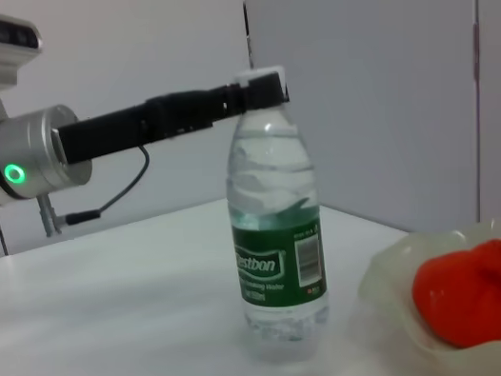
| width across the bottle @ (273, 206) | 5.8 cm |
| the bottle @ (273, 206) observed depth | 37.2 cm |
